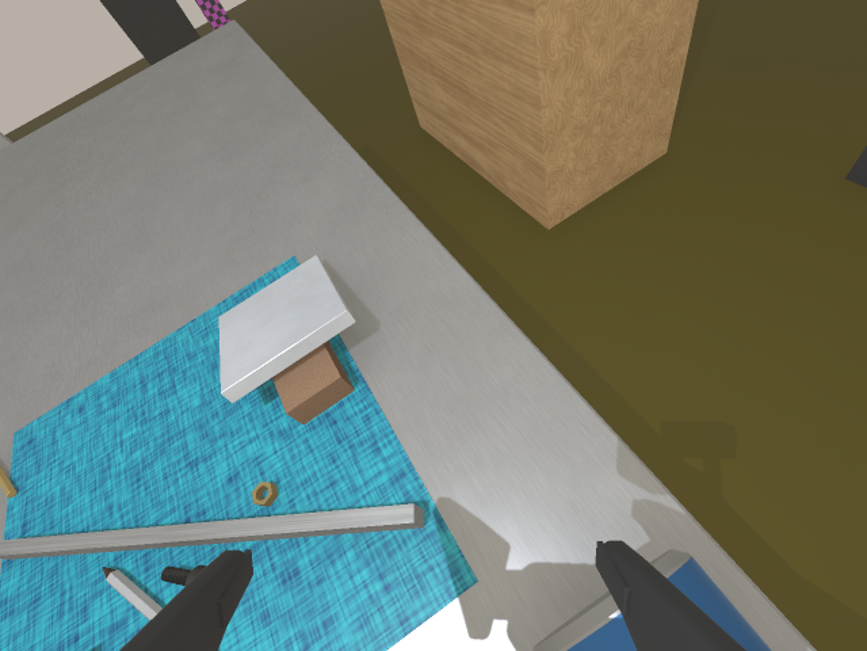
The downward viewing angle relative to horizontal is 54°.
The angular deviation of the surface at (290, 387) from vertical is 90°.
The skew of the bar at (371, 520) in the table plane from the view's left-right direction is 2°.
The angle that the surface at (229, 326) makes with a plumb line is 74°.
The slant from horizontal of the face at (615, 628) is 7°.
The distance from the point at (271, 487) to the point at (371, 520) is 7.8 cm.
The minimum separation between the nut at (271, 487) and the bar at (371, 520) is 0.9 cm.
